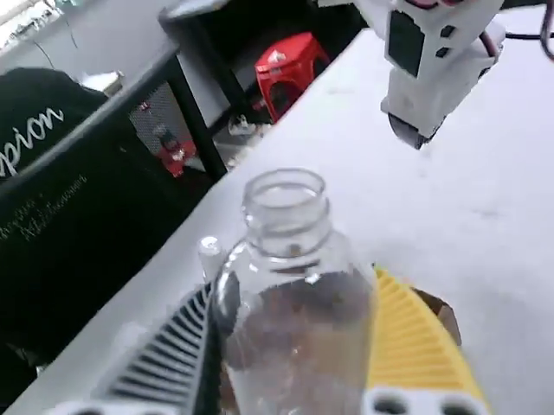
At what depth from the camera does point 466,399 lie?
0.236 ft

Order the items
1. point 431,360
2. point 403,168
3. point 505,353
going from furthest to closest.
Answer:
point 403,168 > point 505,353 > point 431,360

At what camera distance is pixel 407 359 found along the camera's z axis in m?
0.084

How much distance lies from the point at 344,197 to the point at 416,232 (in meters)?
0.091

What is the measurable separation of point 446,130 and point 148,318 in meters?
0.376

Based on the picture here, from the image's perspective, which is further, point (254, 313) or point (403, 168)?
point (403, 168)

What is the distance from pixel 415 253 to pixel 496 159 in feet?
0.432

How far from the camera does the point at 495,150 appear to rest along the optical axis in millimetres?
384

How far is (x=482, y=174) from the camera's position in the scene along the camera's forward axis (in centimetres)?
37.1

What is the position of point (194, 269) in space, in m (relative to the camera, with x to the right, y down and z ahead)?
(-0.084, 0.071, 0.429)

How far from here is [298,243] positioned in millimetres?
94

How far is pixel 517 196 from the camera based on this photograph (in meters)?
0.341

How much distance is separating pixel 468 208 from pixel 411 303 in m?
0.286

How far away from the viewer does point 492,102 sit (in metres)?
0.437

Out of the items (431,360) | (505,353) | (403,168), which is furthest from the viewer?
(403,168)

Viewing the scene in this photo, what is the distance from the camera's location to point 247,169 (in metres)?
0.531

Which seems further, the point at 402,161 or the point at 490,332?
the point at 402,161

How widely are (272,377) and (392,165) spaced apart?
14.23 inches

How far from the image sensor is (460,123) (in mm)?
433

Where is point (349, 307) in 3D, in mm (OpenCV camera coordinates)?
(19, 25, 96)

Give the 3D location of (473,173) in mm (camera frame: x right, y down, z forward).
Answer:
(192, -30, 374)

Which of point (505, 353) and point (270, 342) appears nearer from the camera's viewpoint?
point (270, 342)
